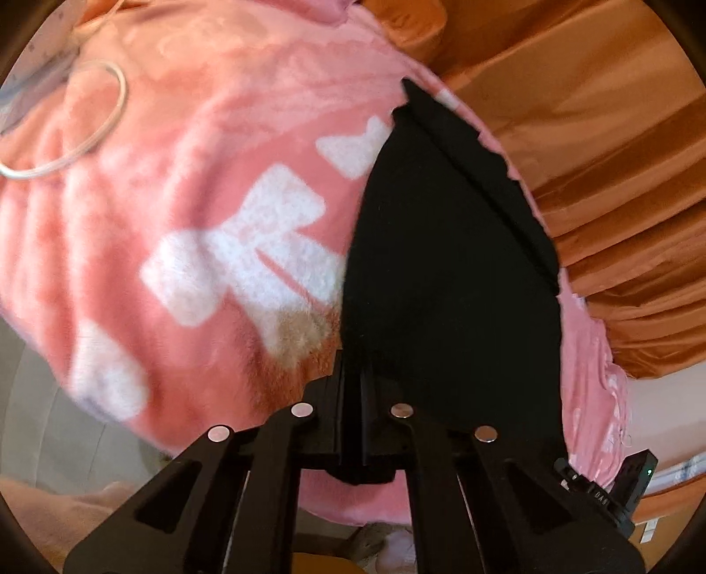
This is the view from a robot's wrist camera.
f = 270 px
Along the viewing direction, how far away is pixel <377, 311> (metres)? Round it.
0.15 metres
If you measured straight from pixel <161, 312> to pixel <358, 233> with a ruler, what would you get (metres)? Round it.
0.12 metres
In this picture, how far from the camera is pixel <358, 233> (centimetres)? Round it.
16 centimetres
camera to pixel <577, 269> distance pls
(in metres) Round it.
0.51 metres
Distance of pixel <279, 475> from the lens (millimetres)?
51 millimetres
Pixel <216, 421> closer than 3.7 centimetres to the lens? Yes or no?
no
